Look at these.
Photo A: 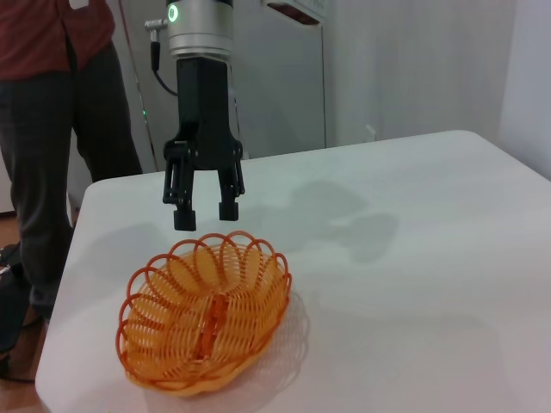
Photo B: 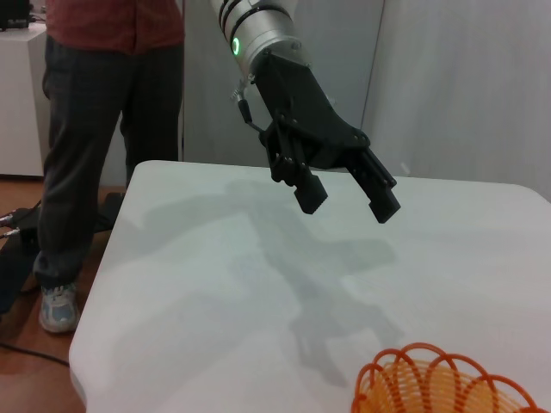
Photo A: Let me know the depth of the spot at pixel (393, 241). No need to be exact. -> The depth is 23 inches.
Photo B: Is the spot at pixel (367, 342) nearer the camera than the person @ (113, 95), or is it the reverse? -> Looks like the spot at pixel (367, 342).
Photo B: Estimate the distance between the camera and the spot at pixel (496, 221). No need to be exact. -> The camera is 28 inches from the spot at pixel (496, 221).
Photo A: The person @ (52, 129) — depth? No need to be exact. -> Close to 46 inches.
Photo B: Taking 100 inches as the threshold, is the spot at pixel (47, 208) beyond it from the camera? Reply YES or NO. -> NO
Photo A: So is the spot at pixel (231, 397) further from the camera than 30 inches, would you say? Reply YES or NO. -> NO
